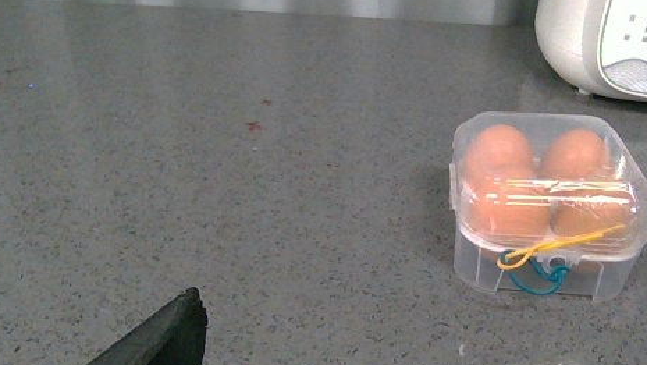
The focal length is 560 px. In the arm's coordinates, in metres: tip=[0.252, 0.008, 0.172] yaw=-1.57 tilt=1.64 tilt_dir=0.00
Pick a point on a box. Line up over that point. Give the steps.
Box: at (550, 209)
Where the gripper would land: below the image
Gap right in the image ≈ 0.078 m
Gap up in the image ≈ 0.161 m
Image right, in the arm's axes = (cos(yaw), sin(yaw)) = (cos(-1.57), sin(-1.57)) = (0.001, -1.000)
Image up, in the arm's axes = (-sin(yaw), cos(yaw)) = (1.000, 0.001)
Move = gap right × image right + gap up × image up = 0.078 × (0.001, -1.000) + 0.161 × (1.000, 0.001) = (0.161, -0.078) m
New position = tip + move = (0.252, 0.008) + (0.161, -0.078) = (0.413, -0.070) m
Length of the move = √(0.161² + (-0.078)²) = 0.179 m
Lined up before the move (within 0.02 m)? 0.179 ≥ 0.02, so no
